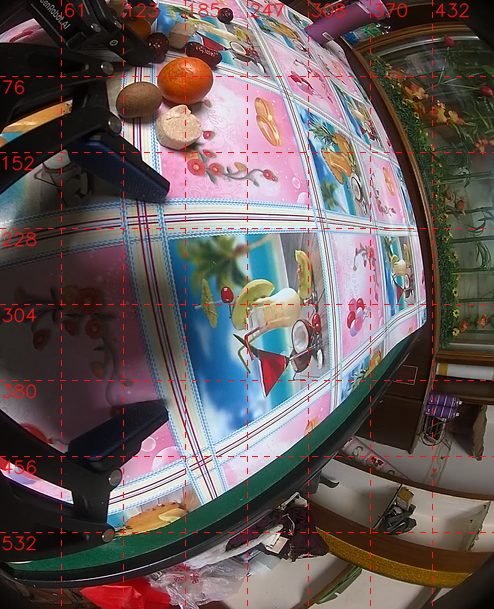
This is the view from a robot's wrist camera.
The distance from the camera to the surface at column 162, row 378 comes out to 11.3 cm.
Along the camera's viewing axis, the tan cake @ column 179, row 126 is 9.9 cm out.
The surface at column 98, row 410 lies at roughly 9.1 cm from the camera.
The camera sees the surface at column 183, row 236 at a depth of 11.9 cm.
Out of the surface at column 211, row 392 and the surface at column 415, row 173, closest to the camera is the surface at column 211, row 392.
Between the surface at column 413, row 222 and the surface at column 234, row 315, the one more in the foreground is the surface at column 234, row 315.
